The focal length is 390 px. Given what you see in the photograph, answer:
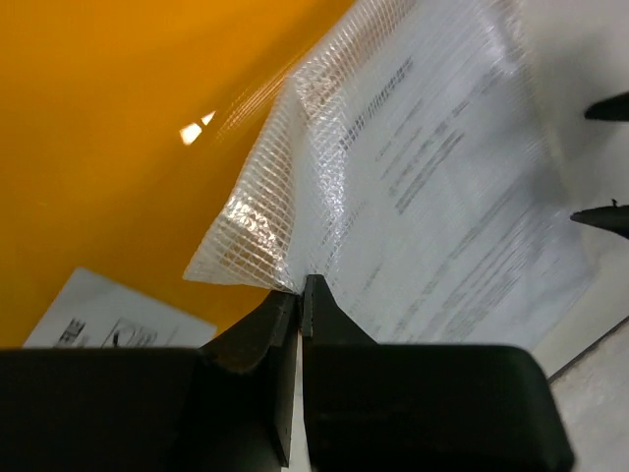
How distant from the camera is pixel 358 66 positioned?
18.5 centimetres

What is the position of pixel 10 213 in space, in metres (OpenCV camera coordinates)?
(-0.117, -0.010, 0.144)

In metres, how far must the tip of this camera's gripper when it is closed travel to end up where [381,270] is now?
0.088

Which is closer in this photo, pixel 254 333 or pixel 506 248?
pixel 254 333

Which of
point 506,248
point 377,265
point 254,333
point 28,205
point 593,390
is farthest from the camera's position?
point 593,390

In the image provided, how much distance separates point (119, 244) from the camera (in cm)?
16.4

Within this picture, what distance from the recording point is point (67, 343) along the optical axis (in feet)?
0.528

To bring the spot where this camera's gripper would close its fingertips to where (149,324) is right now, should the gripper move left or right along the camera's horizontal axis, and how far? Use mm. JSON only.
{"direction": "left", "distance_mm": 71}

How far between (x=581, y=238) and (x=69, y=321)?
368 mm

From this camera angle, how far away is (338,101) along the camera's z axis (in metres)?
0.183

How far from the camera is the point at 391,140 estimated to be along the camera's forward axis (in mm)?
208

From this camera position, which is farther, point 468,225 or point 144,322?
point 468,225

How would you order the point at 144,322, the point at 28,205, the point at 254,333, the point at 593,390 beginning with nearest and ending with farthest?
the point at 254,333 → the point at 28,205 → the point at 144,322 → the point at 593,390

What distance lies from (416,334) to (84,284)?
0.626ft

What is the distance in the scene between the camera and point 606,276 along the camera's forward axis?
0.362 m

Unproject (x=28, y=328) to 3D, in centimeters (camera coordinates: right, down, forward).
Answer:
(-12.0, 3.7, 15.8)

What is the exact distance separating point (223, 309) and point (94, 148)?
0.093m

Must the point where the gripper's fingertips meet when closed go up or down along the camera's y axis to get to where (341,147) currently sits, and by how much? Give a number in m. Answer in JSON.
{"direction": "up", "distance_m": 0.062}

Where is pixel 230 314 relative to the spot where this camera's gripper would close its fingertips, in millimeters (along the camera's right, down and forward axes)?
(-39, 21, 47)

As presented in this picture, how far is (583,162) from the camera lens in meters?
0.288

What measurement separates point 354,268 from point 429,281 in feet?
0.216

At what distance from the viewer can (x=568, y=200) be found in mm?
295

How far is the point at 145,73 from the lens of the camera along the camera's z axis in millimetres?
150

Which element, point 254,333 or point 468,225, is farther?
point 468,225

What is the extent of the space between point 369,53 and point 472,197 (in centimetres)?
11.6

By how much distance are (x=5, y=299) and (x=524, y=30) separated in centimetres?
29.8

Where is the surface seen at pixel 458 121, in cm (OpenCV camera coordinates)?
(8.4, -7.1, 22.6)
